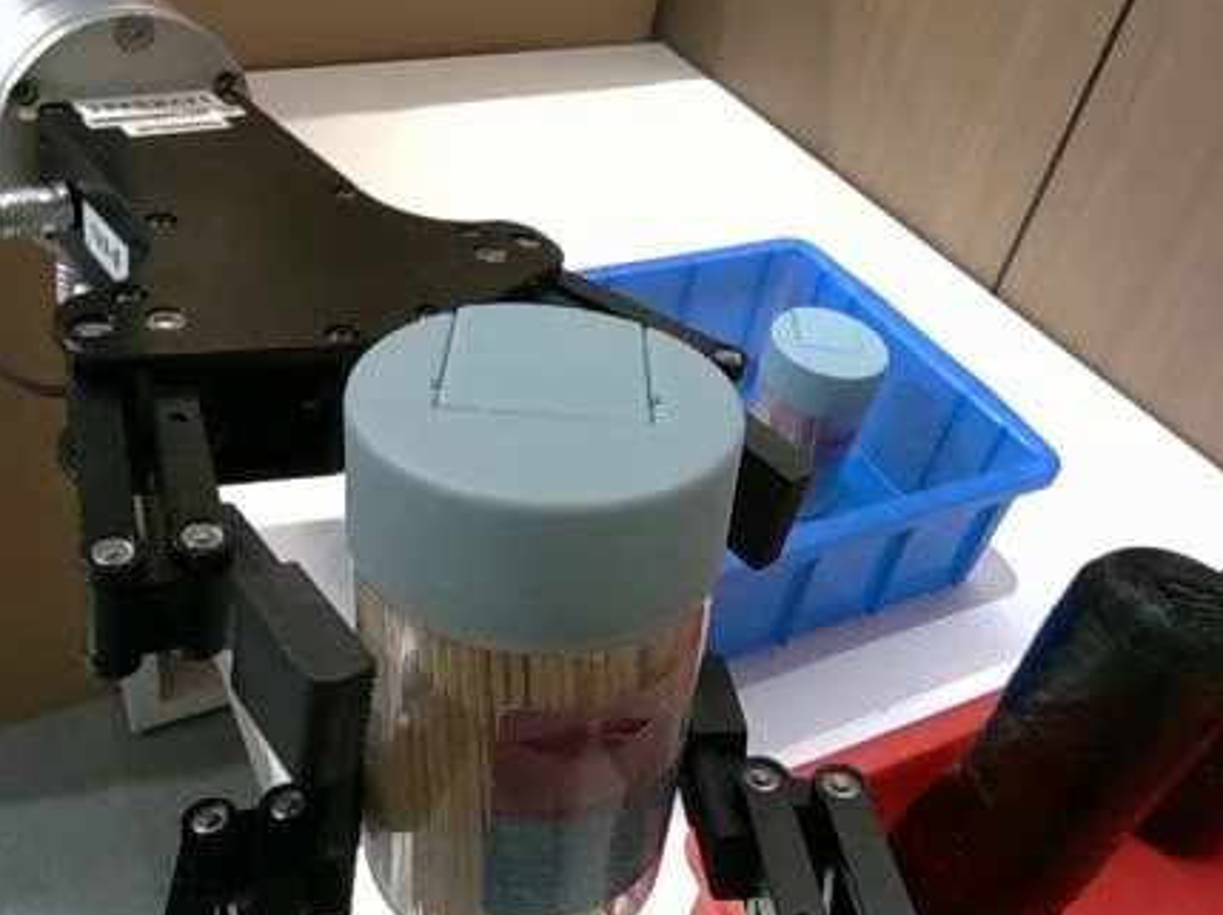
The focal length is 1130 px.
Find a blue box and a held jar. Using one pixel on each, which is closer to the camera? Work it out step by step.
Blue box: pixel (925, 503), depth ≈ 41.3 cm
Held jar: pixel (540, 642), depth ≈ 10.6 cm
Comparison: 10.6 < 41.3
Answer: held jar
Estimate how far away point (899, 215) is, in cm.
73.7
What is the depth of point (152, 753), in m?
1.050
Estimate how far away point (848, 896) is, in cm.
11.2
